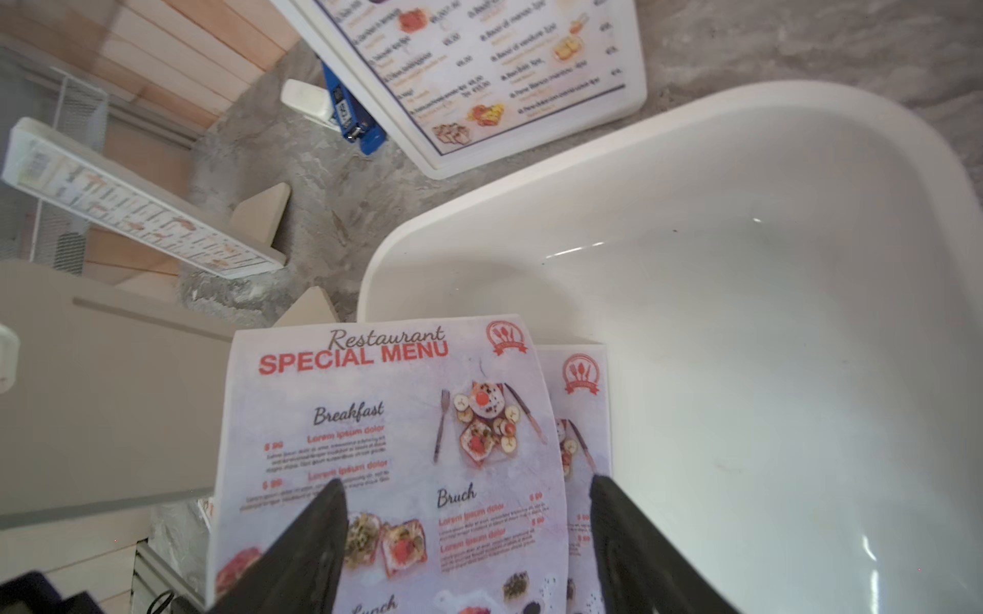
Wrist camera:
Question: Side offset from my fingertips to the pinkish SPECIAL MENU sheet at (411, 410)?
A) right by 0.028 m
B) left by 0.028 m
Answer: B

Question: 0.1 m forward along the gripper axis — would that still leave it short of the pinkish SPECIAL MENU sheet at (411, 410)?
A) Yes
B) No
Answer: B

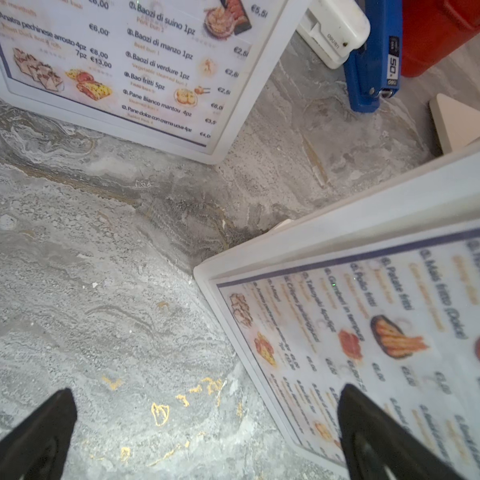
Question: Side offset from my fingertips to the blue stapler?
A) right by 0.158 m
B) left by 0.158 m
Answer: A

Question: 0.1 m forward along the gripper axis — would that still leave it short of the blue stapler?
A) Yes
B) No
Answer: A

